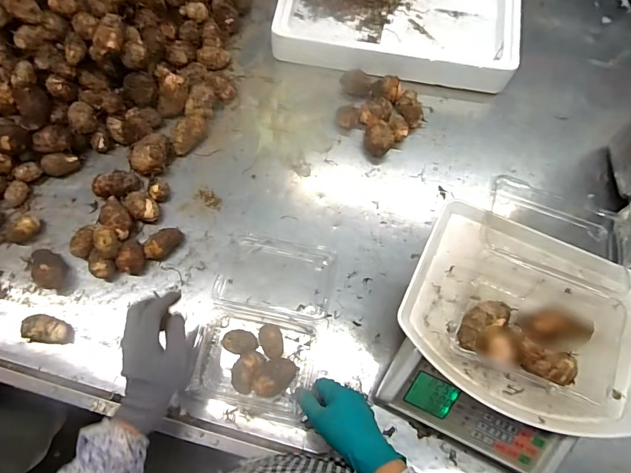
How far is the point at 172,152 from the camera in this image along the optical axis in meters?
0.69

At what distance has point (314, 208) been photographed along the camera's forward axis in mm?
678

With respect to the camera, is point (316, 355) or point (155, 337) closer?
point (155, 337)

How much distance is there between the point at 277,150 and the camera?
0.71m

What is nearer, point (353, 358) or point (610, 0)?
point (353, 358)

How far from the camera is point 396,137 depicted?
2.341 feet

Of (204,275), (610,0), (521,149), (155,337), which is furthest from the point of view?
(610,0)

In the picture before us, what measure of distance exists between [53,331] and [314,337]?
396 millimetres

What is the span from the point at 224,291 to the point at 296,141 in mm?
299

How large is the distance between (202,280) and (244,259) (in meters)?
0.07

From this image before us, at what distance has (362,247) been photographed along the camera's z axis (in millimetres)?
662

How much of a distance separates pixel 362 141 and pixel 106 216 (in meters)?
0.45

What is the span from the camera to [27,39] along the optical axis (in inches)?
24.07

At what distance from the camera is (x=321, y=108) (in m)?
0.74

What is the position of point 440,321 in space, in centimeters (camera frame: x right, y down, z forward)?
(15.6, 10.7, 50.7)

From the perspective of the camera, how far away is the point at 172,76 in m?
0.69

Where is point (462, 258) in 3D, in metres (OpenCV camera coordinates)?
(0.194, 0.031, 0.542)

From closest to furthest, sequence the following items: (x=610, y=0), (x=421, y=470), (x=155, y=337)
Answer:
1. (x=155, y=337)
2. (x=421, y=470)
3. (x=610, y=0)

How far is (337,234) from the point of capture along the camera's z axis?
2.184ft

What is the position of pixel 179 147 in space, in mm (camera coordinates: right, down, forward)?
(-241, -157, 689)

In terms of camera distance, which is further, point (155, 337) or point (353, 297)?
point (353, 297)

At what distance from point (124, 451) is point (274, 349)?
226 mm

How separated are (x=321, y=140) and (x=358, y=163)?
7.7 centimetres
